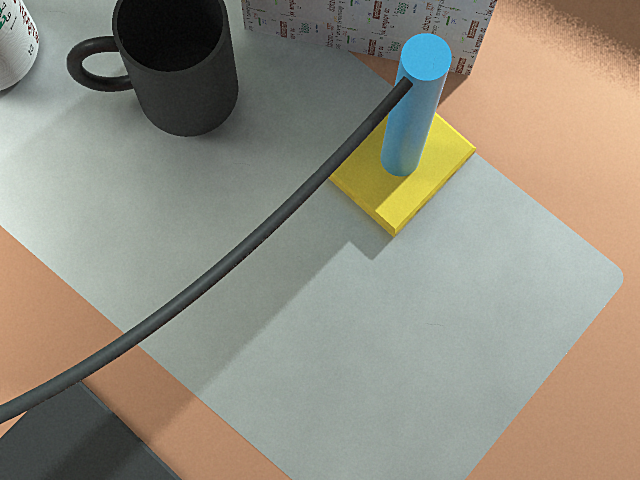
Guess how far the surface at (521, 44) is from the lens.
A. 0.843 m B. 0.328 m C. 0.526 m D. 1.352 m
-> A
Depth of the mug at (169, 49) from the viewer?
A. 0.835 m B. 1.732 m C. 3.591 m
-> A
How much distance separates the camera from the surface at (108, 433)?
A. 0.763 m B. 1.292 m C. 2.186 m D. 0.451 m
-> A
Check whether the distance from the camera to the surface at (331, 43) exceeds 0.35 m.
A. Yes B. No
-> A
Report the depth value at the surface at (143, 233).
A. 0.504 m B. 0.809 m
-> B
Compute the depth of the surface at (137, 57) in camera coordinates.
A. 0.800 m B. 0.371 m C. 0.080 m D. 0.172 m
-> A
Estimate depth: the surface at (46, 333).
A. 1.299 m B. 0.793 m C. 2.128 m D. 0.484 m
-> B
